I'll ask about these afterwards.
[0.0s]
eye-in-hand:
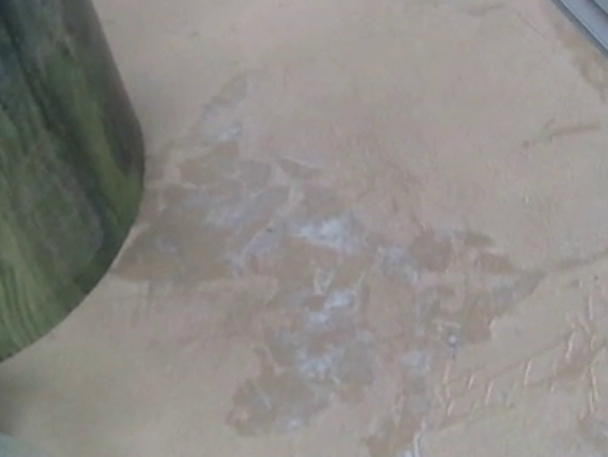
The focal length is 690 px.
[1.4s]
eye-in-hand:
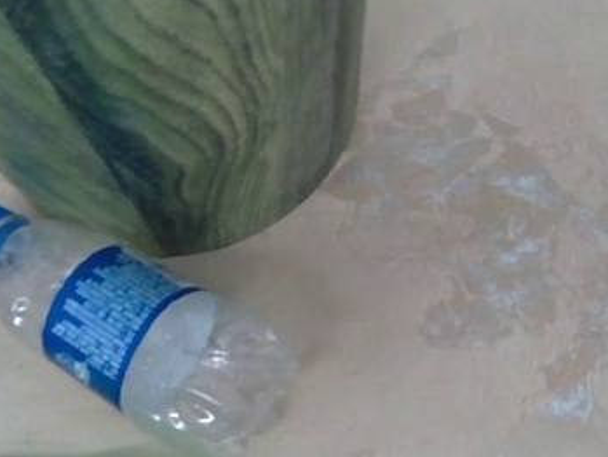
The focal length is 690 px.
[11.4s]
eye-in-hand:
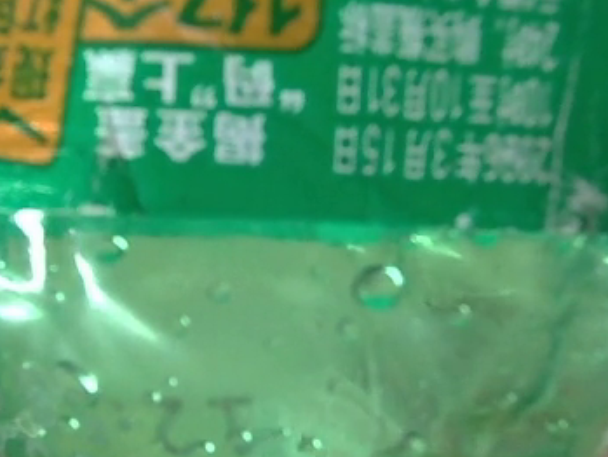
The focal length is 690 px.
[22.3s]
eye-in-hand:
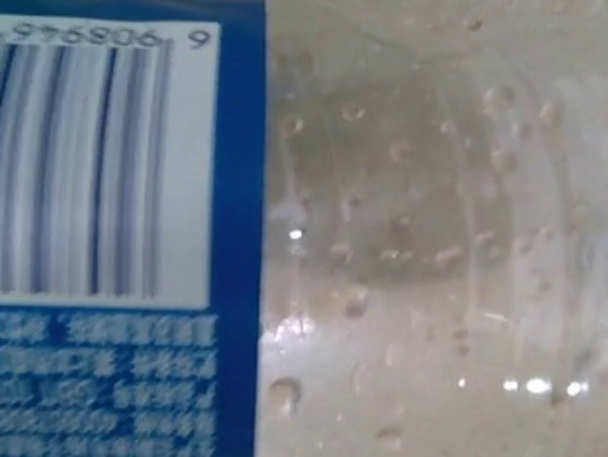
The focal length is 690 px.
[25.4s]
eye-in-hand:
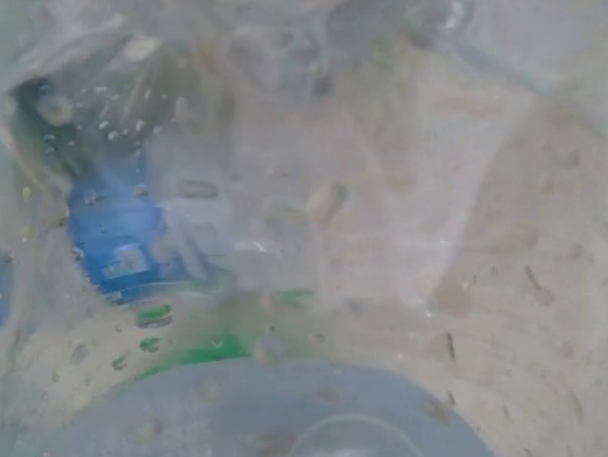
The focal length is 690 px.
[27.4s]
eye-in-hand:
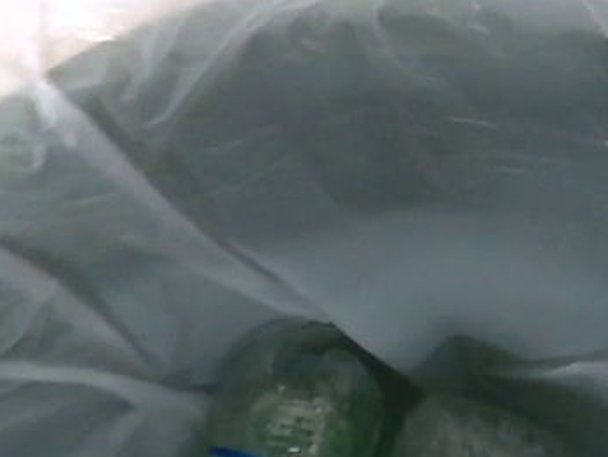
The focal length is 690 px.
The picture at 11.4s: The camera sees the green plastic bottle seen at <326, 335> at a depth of 45 millimetres.
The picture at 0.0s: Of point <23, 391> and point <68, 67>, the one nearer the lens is point <68, 67>.
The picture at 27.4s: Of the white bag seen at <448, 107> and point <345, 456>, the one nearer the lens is the white bag seen at <448, 107>.
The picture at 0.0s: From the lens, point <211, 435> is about 253 millimetres away.
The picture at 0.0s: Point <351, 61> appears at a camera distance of 336 millimetres.
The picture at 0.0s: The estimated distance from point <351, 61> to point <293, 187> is 75 millimetres.
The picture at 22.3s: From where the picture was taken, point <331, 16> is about 99 millimetres away.
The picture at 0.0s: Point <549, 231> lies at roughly 282 millimetres from the camera.
